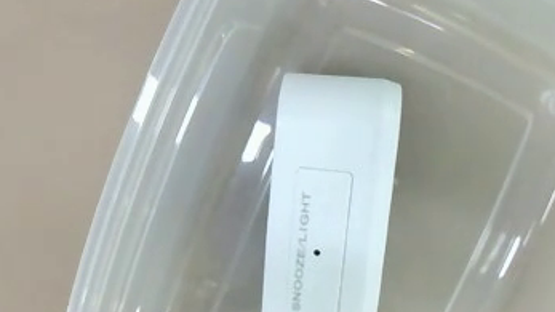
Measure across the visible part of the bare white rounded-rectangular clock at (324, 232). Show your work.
Real span ≈ 4.6 cm
Endpoints: (266, 226), (384, 239)
Span in pixels = √((384 - 266)² + (239 - 226)²) = 119 px
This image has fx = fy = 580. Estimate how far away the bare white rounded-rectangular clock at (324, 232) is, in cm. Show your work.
Depth = focal length · real span / span in pixels = 580 · 4.6 / 119 = 22.4 cm
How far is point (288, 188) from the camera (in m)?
0.220
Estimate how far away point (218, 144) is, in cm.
28.2
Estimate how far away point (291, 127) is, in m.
0.216
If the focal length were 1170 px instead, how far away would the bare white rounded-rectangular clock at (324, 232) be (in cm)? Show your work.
Depth = focal length · real span / span in pixels = 1170 · 4.6 / 119 = 45.2 cm
